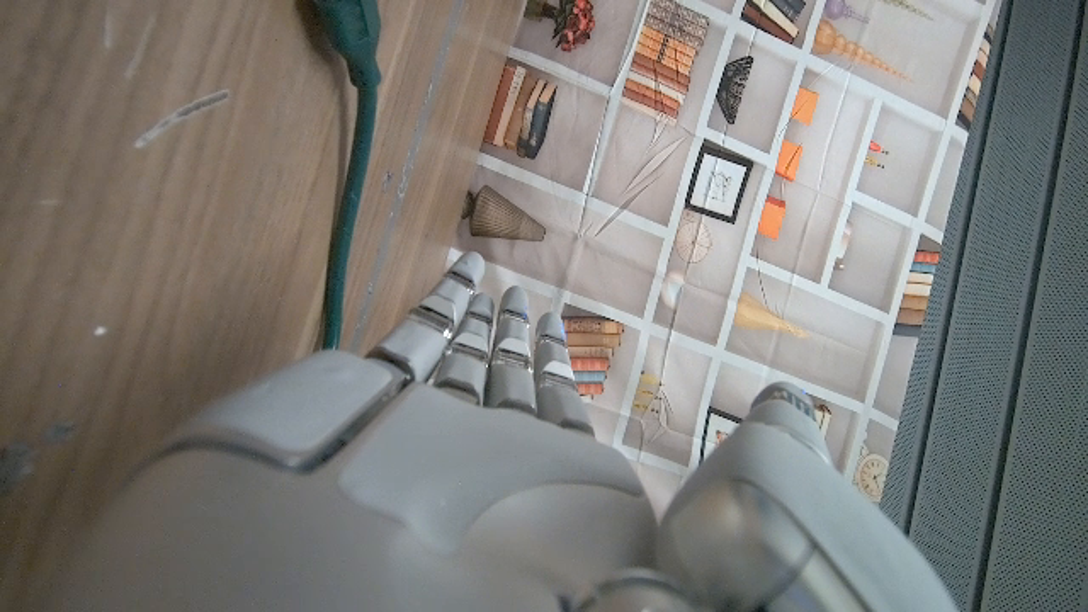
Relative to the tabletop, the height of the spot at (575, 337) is 229 mm.
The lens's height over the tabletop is 121 mm.
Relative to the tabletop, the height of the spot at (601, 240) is 226 mm.
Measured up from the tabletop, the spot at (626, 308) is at 298 mm.
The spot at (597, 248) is 223 mm above the tabletop.
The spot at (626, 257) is 275 mm above the tabletop.
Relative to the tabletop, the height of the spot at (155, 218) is 0 mm.
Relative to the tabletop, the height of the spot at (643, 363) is 352 mm.
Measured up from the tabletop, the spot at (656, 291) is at 340 mm.
